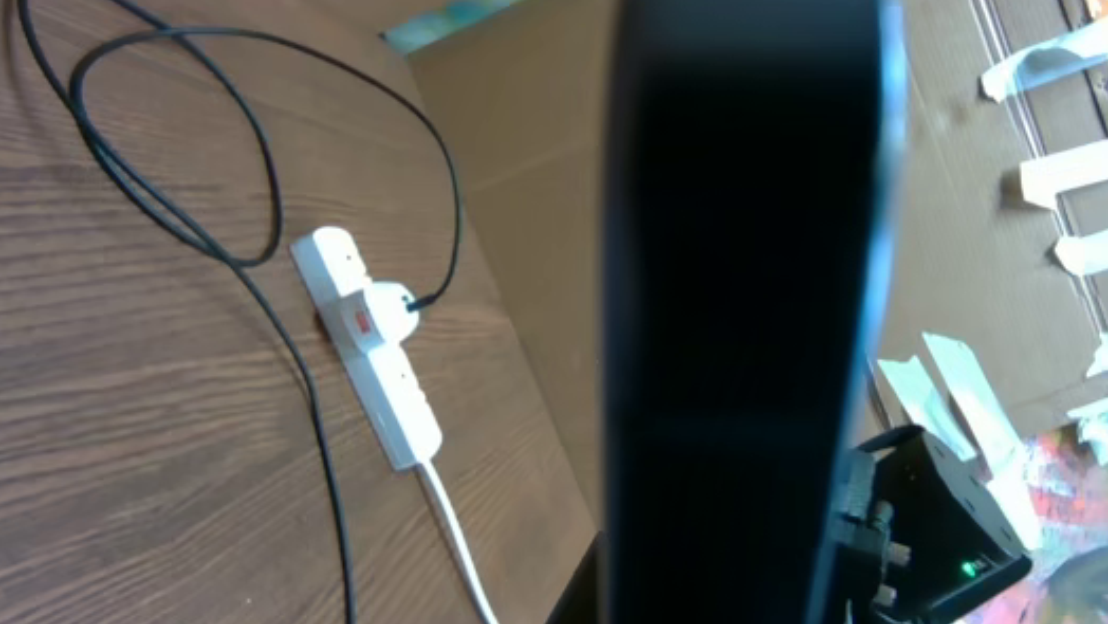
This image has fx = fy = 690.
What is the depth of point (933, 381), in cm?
91.8
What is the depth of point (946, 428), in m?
0.922
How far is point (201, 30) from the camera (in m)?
0.530
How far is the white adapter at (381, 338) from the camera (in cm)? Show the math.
Real size ≈ 20.6 cm
Edges: (328, 226), (435, 452)
Size in the image = sqrt((435 - 328)^2 + (452 - 226)^2) = 250 px
Distance = focal length * real size / size in the image = 690 * 20.6 / 250 = 56.9 cm
